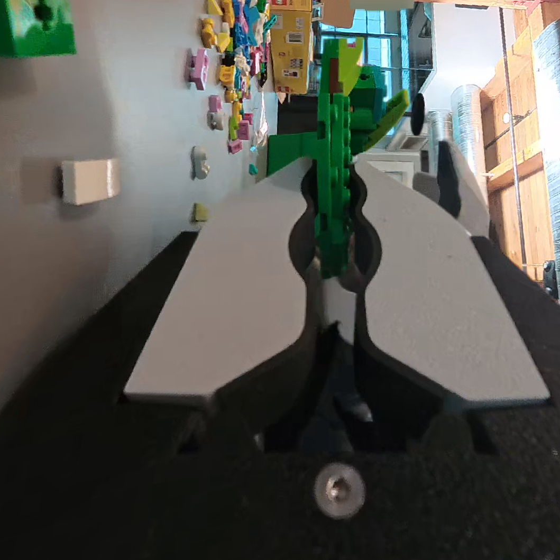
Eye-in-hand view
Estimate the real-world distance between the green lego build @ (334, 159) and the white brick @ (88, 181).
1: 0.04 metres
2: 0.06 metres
2
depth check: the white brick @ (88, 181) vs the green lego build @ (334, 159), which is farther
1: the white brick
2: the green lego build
2
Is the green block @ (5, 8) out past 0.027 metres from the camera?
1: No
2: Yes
2
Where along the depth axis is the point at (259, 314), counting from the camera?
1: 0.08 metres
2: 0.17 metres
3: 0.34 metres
1
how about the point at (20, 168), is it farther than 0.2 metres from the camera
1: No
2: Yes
1
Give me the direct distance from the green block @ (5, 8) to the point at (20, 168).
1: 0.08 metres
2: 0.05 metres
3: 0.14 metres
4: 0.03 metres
4
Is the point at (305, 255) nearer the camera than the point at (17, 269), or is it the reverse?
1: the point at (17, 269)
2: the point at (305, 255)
1
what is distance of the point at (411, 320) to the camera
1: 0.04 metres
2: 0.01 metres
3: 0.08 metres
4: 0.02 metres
3
